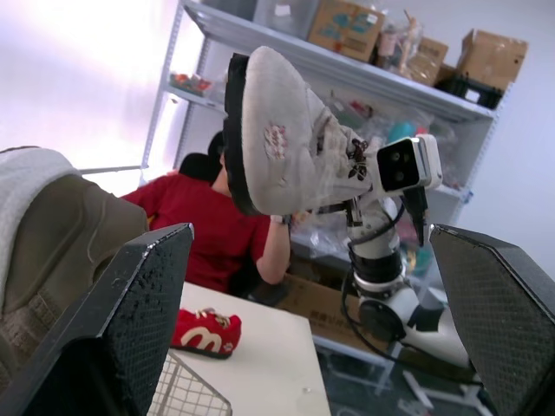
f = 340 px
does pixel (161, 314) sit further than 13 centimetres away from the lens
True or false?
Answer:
False.
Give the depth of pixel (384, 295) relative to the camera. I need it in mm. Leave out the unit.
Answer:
439
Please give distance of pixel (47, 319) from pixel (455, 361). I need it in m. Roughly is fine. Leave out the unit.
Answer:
0.43
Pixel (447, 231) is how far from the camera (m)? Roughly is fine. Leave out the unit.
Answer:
0.09
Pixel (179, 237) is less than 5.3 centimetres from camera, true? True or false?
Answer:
False.
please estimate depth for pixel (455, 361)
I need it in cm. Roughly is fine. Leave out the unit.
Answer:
41
